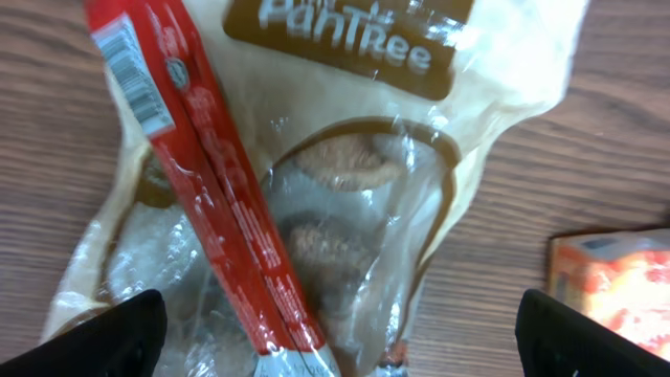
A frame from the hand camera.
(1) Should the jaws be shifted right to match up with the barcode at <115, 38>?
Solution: No.
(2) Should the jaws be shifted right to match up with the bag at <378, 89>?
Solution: Yes.
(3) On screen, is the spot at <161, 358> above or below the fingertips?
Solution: Below.
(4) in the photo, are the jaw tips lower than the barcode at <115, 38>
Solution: Yes.
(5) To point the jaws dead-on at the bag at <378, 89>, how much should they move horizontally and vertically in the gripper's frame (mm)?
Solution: 13 millimetres to the right / 55 millimetres up.
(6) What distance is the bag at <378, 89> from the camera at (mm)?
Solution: 100 millimetres.
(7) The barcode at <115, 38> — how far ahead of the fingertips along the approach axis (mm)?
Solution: 34 millimetres.
